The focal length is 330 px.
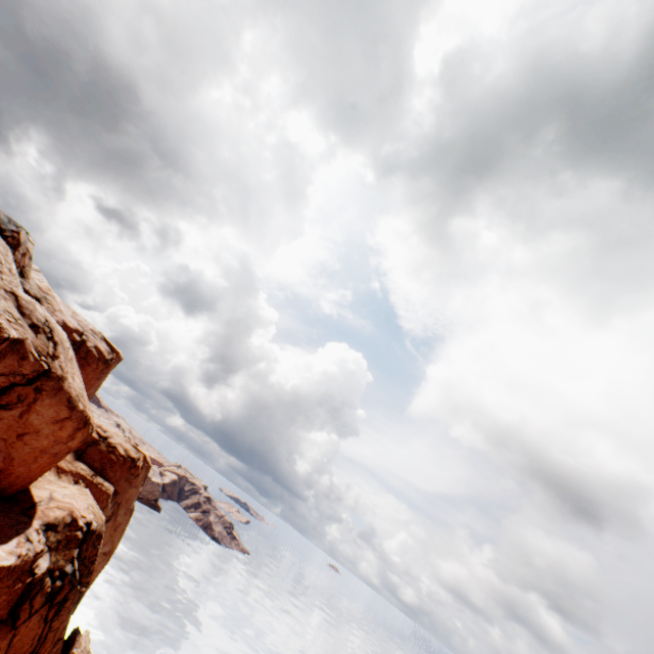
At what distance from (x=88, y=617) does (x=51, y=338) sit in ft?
143

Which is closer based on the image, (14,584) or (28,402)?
(14,584)

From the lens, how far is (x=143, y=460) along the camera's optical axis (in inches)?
1978

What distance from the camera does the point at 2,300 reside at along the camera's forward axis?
77.8ft

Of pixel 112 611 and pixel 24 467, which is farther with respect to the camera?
pixel 112 611

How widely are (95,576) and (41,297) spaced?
128 ft

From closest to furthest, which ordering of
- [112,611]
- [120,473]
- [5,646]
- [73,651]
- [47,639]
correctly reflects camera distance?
[5,646] < [47,639] < [73,651] < [120,473] < [112,611]

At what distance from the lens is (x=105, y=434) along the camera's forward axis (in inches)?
1774

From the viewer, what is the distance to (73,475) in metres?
38.2

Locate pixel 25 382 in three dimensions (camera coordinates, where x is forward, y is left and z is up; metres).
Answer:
(24.30, 22.44, -4.14)

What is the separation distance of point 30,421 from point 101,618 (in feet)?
133

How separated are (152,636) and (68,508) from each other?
39.5 m

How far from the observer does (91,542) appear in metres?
28.8

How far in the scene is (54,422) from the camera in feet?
88.8

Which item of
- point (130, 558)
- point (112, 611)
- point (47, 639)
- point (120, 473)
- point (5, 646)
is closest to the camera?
point (5, 646)

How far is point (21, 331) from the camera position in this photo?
23922 millimetres

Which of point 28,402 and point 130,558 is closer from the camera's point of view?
point 28,402

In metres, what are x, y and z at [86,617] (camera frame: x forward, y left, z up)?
(44.31, 32.61, -39.40)

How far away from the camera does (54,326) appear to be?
28.0 metres

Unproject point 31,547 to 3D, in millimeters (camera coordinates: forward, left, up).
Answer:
(22656, 20497, -15258)

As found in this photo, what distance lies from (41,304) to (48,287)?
3.73m

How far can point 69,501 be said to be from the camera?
2838 cm

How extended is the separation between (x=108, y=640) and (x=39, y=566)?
3315cm
